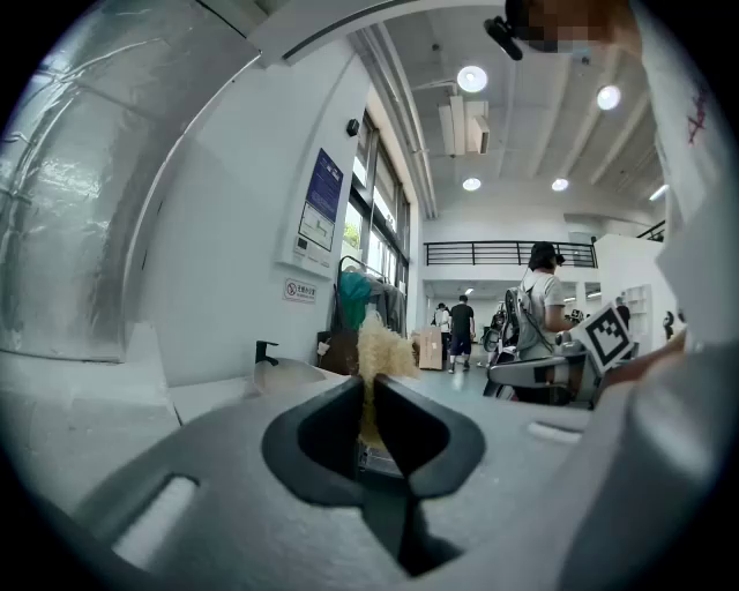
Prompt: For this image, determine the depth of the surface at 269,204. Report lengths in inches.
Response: 28.8in

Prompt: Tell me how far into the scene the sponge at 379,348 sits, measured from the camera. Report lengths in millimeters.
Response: 122mm

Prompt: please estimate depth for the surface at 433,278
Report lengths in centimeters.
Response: 547.5cm

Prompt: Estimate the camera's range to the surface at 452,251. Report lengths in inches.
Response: 212.3in

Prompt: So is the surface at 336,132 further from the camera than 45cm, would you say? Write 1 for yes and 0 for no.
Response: 1

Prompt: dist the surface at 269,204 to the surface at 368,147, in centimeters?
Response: 287.0cm

